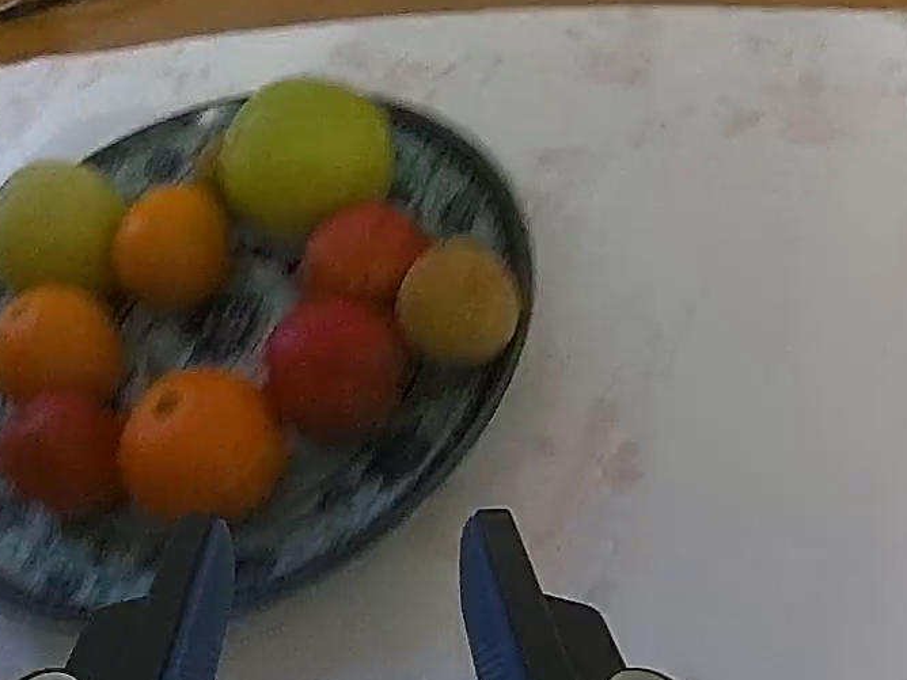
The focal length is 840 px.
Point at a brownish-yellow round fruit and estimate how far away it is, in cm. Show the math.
Location: (458, 306)
Endpoints: (415, 351), (503, 262)
Size in the image = √((503 - 415)² + (351 - 262)²) = 125 px
Physical size ≈ 2.5 cm
Distance = focal length · physical size / size in the image = 840 · 2.5 / 125 = 16.8 cm
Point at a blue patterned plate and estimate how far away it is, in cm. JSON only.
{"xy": [337, 501], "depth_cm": 17.3}
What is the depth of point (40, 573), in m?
0.173
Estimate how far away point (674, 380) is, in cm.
17.8
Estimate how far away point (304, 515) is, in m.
0.173
